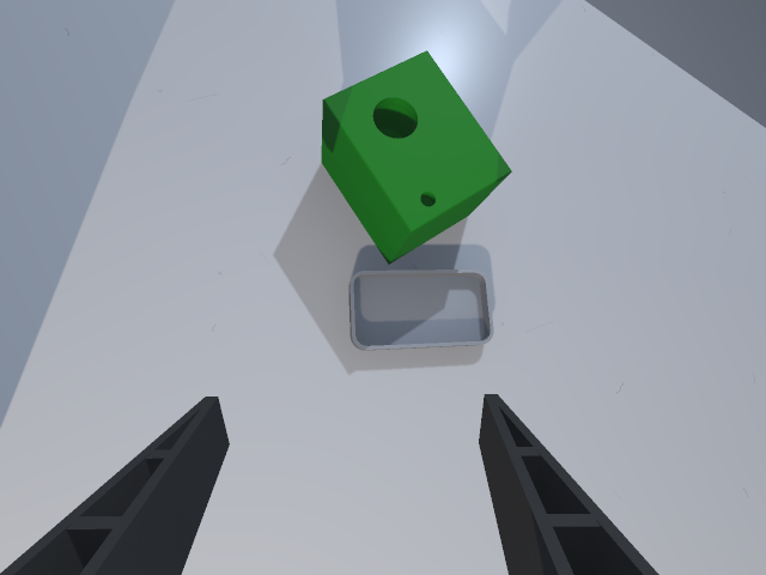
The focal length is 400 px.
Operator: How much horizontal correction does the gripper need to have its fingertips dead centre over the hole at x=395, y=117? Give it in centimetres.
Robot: 13 cm
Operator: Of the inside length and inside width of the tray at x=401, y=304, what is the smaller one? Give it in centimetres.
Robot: 4 cm
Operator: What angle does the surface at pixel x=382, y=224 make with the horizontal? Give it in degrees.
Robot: 90 deg
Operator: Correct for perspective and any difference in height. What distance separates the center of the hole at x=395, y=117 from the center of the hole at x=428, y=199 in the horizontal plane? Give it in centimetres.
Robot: 4 cm
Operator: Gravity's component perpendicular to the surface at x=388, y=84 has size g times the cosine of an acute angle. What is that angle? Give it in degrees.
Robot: 0 deg
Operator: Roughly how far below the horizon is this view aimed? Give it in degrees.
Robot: 75 deg
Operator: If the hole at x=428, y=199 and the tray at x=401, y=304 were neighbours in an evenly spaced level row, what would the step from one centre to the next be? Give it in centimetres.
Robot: 4 cm
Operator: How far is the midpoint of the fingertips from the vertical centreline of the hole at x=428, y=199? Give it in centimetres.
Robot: 9 cm
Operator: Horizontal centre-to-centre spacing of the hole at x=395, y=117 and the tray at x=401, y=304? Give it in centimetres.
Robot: 8 cm
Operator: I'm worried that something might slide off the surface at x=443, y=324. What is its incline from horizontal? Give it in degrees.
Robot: 0 deg
